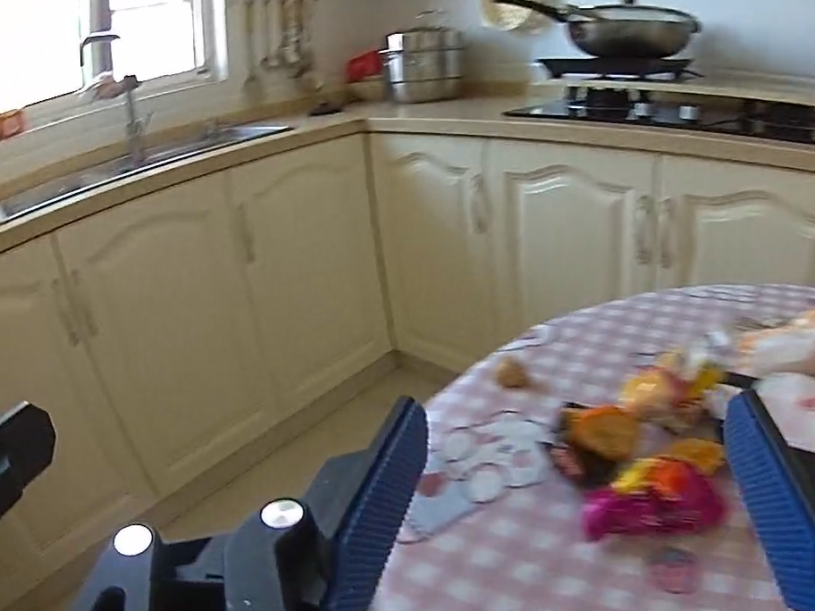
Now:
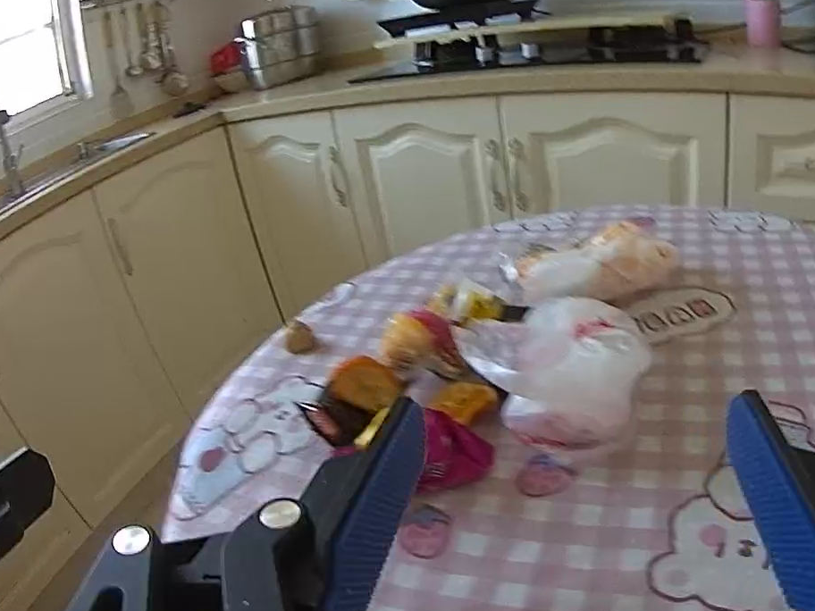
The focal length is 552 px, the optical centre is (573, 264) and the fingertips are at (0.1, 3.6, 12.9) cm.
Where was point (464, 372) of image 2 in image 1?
[693, 429]
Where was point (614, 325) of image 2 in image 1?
out of view
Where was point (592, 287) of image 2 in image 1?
[806, 365]
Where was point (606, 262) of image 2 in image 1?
out of view
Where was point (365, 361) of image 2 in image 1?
[613, 410]
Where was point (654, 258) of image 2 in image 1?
out of view
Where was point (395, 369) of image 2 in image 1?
[642, 420]
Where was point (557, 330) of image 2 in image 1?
[790, 401]
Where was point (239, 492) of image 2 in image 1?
[469, 521]
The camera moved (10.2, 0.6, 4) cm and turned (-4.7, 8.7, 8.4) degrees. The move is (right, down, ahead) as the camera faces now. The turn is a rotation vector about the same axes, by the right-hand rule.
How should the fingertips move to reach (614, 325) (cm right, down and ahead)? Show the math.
In image 1: out of view, so can't triangulate
Estimated depth ≈ 29.1 cm
Right of the camera = (x - centre x) · depth / focal length = (614 - 573) · 29.1 / 552 = 2.2 cm
Down from the camera = (y - centre y) · depth / focal length = (325 - 264) · 29.1 / 552 = 3.2 cm
From the fingertips = (right, down, depth) - fingertips = (2.2, 3.2, 29.1) - (0.1, 3.6, 12.9) = (2.1, -0.4, 16.2) cm
Is that point where the fingertips would close? no
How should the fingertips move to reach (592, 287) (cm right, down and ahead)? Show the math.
In image 1: (806, 365)
Lens distortion: too large to triangulate
Estimated depth ≈ 34.2 cm
Right of the camera = (x - centre x) · depth / focal length = (592 - 573) · 34.2 / 552 = 1.2 cm
Down from the camera = (y - centre y) · depth / focal length = (287 - 264) · 34.2 / 552 = 1.4 cm
From the fingertips = (right, down, depth) - fingertips = (1.2, 1.4, 34.2) - (0.1, 3.6, 12.9) = (1.1, -2.2, 21.3) cm
Is that point where the fingertips would close? no
